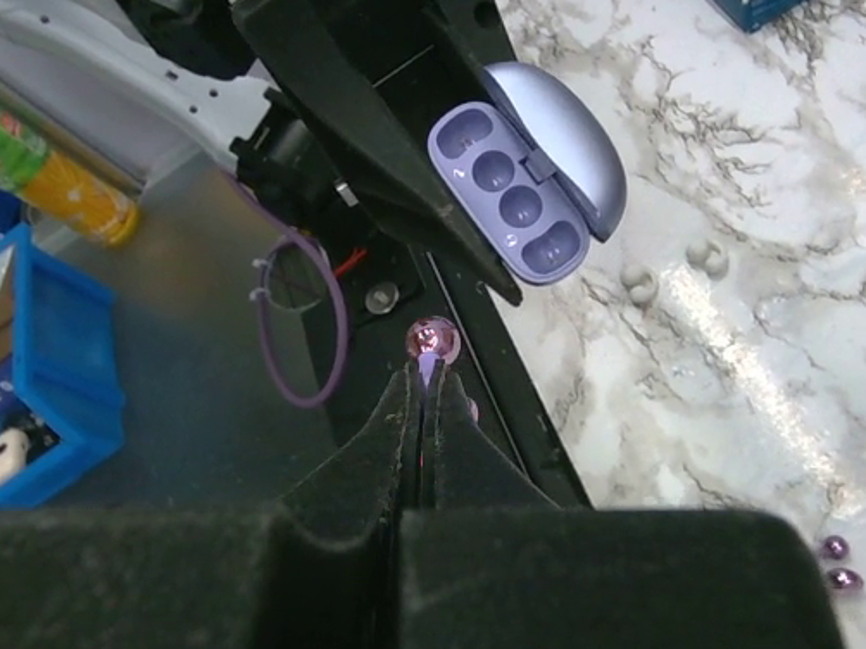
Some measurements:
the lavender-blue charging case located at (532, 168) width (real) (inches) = 2
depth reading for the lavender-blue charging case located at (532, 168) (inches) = 8
